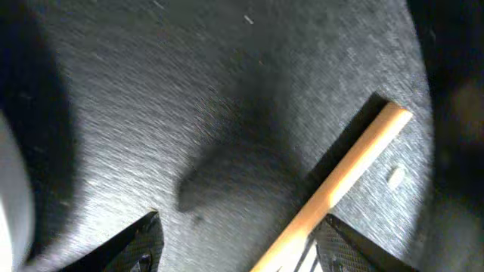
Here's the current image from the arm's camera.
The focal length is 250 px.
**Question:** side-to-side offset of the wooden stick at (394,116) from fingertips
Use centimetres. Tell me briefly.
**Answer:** From here, 5.1 centimetres right.

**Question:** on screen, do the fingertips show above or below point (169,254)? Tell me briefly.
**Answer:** In the picture, the fingertips are above point (169,254).

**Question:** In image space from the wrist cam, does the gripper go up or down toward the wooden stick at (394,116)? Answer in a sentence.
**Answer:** It's up.

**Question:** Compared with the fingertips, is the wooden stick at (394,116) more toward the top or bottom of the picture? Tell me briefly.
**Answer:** The wooden stick at (394,116) is nearer the top of the picture than the fingertips.

